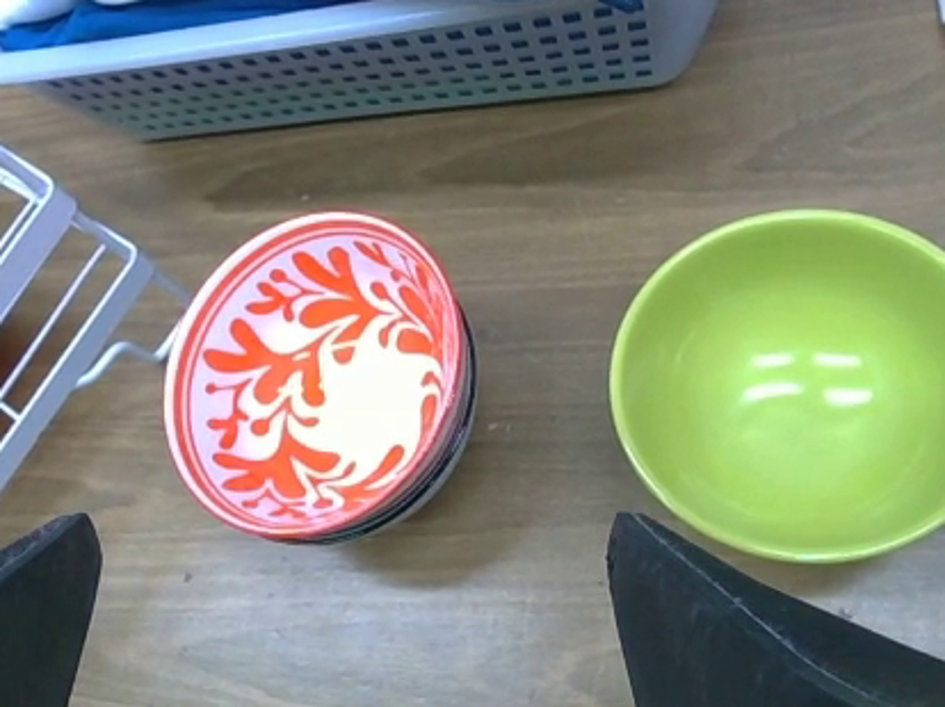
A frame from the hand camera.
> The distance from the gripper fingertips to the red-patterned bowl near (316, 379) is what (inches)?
It's 8.0 in.
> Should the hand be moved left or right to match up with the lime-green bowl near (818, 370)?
The answer is right.
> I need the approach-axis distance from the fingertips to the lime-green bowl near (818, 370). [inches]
4.8 in in the pointing direction.
